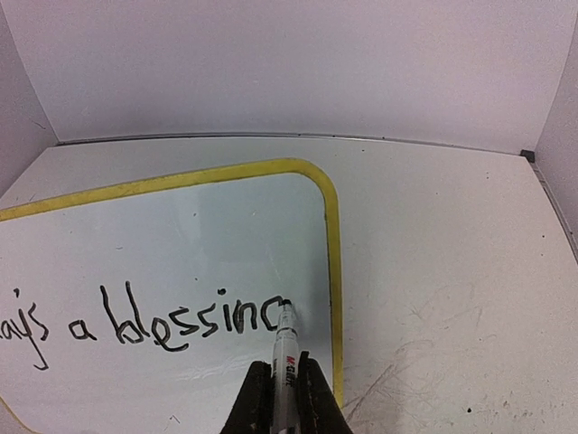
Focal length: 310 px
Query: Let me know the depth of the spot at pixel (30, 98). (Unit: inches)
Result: 24 inches
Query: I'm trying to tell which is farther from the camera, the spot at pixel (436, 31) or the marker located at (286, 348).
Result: the spot at pixel (436, 31)
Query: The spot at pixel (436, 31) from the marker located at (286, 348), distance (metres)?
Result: 0.48 metres
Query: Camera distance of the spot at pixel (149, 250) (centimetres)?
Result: 13 centimetres
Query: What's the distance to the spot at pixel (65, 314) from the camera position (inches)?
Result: 6 inches
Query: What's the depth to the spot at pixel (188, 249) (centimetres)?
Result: 14 centimetres
